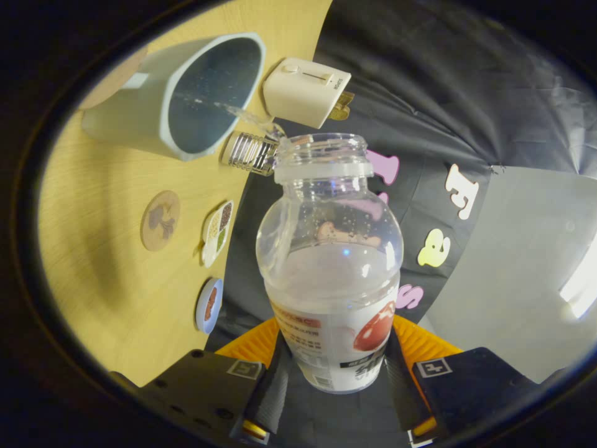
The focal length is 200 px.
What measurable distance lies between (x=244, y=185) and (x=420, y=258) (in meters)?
1.000

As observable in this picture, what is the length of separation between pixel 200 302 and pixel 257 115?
486 mm

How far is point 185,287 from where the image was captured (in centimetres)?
32.9

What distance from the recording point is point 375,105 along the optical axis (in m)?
0.747

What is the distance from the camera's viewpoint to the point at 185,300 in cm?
32.9

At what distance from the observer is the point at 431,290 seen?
3.549ft

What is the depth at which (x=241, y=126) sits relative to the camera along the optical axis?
1.143ft

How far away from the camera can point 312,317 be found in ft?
0.233

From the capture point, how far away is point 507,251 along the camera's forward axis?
2.873 ft

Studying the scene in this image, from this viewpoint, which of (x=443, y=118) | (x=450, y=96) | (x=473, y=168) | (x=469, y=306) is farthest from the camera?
(x=469, y=306)

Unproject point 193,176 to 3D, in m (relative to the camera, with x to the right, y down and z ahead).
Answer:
(-0.158, -0.079, 0.266)

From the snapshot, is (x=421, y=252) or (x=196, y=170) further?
(x=421, y=252)

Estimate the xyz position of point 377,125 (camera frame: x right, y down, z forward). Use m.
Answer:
(0.333, -0.524, 0.778)

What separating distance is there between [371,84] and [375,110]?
156 millimetres

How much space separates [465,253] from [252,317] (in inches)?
58.29

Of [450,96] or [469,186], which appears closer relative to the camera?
[450,96]

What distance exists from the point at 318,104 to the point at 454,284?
68.06 inches

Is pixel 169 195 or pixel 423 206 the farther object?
pixel 423 206

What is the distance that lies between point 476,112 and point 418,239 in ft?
2.745

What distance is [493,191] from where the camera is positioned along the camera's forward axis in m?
0.976

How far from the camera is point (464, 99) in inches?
18.58

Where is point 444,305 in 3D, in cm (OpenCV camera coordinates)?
(123.6, 82.8, 131.1)

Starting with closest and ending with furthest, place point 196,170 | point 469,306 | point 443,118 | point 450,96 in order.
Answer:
point 196,170 < point 450,96 < point 443,118 < point 469,306
